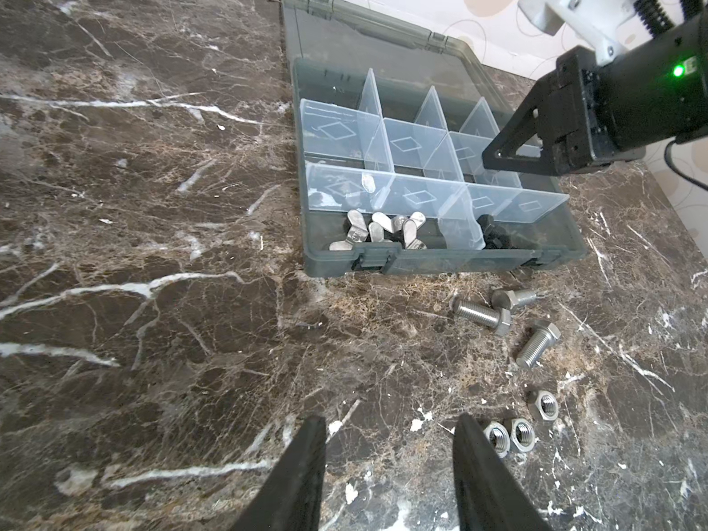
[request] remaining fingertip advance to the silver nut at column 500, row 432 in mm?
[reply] 97
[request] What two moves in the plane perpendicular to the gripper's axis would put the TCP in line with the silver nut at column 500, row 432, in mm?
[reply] 91 right, then 137 down
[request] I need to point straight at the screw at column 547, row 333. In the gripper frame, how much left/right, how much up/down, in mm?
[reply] 156 right, then 103 down
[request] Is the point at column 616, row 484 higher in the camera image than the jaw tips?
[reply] no
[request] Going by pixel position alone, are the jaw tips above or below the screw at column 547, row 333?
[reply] below
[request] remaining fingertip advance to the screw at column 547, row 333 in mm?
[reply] 170
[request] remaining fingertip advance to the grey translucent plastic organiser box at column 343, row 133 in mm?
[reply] 245
